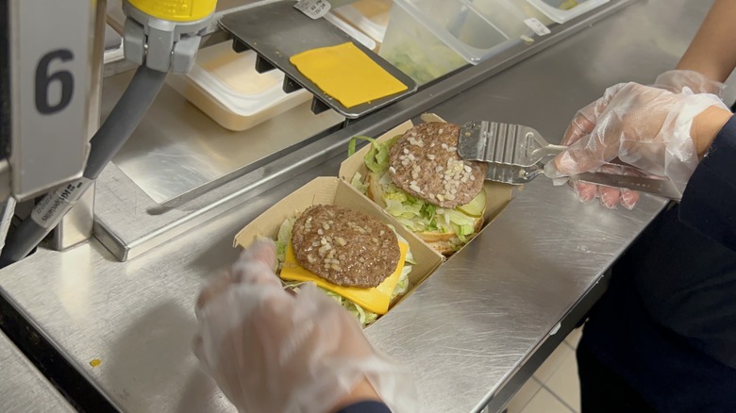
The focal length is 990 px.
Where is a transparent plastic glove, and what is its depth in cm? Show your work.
Pixel: (633, 138)
Edges: (544, 170), (724, 106)
Apparent size = √((724 − 544)² + (170 − 106)²) = 191 px
Real size ≈ 17.0 cm
Distance from the camera = focal length × real size / apparent size = 990 × 17.0 / 191 = 88.1 cm
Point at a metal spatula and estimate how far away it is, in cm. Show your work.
Pixel: (533, 155)
Edges: (460, 138), (680, 196)
Apparent size = √((680 − 460)² + (196 − 138)²) = 228 px
Real size ≈ 20.8 cm
Distance from the camera = focal length × real size / apparent size = 990 × 20.8 / 228 = 90.3 cm
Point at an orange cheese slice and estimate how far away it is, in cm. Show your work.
Pixel: (350, 293)
Edges: (281, 271), (393, 290)
Apparent size = √((393 − 281)² + (290 − 271)²) = 114 px
Real size ≈ 9.3 cm
Distance from the camera = focal length × real size / apparent size = 990 × 9.3 / 114 = 80.8 cm
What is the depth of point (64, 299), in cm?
78.4
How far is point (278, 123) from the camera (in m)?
1.007
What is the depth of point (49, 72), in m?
0.555
